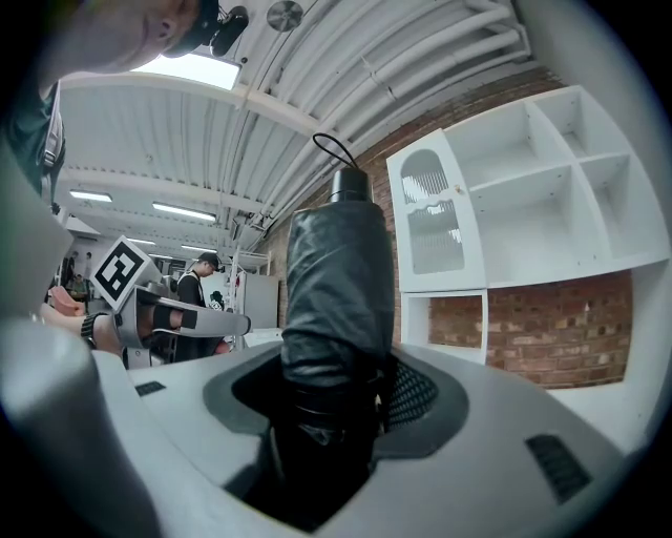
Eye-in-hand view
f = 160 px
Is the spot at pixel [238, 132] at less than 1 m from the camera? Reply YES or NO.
NO.
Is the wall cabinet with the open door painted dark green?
No, it's white.
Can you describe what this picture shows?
A fisheye view of a workshop-like room shows a black folded umbrella held upright by a grey gripper, with an open white cabinet on a brick wall and people to the left.
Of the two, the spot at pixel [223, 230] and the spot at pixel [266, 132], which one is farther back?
The spot at pixel [223, 230] is the farther one.
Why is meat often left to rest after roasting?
So it keeps more of its juices.
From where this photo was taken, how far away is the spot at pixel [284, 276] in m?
Its depth is about 2.29 m.
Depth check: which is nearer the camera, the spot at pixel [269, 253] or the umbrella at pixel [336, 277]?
The closer one is the umbrella at pixel [336, 277].
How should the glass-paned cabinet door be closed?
Push it gently by its frame or knob, keeping pressure off the glass panel.
